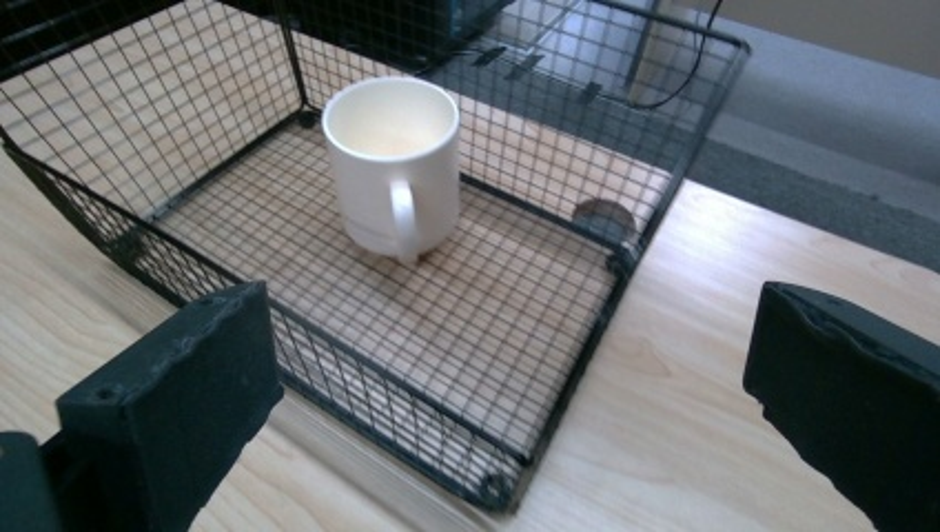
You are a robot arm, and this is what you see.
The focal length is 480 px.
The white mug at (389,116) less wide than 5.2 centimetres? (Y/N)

N.

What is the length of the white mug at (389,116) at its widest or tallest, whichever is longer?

11.6 centimetres.

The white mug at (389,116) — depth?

33.0 centimetres.

